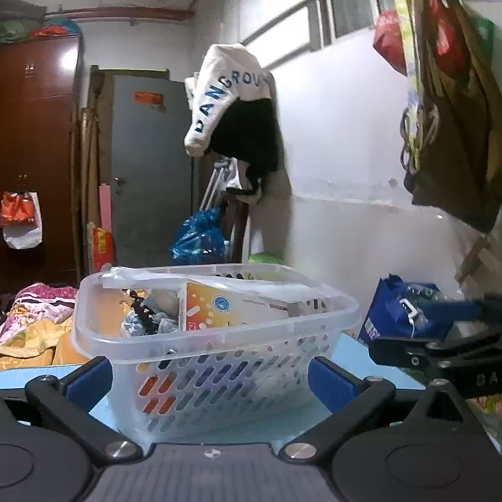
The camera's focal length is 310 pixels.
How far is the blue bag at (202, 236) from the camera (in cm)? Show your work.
True size ≈ 26.4 cm
Edge pixels: (176, 239), (222, 235)
Size in the image = sqrt((222 - 176)^2 + (239 - 235)^2) = 46 px
Depth = focal length * true size / size in the image = 310 * 26.4 / 46 = 177.9 cm
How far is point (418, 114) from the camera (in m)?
0.404
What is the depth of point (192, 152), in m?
1.221
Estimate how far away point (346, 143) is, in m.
0.933
